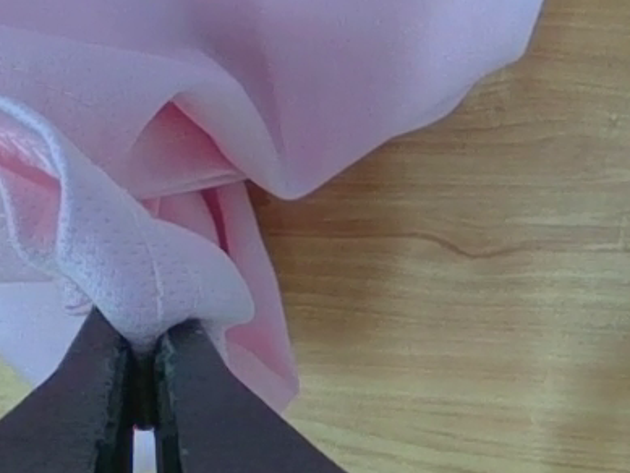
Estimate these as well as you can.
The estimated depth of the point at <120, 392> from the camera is 10.4 centimetres.
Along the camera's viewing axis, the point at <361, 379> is 28.8 centimetres out.
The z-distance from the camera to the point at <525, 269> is 28.1 centimetres.
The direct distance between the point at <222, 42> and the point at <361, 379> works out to 9.7 centimetres.
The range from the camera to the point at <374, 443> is 28.9 centimetres.
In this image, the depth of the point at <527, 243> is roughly 28.0 centimetres.
